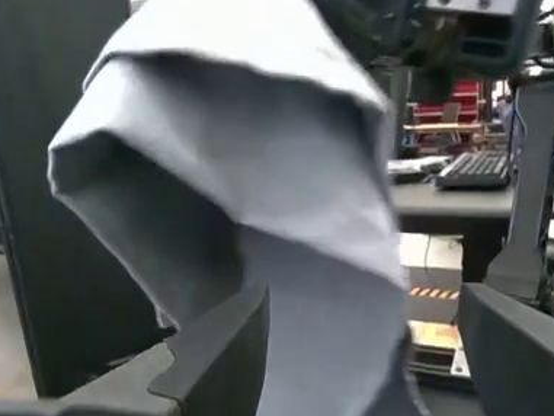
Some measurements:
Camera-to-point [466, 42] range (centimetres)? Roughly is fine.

23 centimeters

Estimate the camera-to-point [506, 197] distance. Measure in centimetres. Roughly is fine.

96 centimeters

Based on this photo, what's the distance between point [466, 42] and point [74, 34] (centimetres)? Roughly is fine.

158 centimeters

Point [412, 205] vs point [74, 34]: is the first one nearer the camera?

yes

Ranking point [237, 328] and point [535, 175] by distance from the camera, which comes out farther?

point [535, 175]

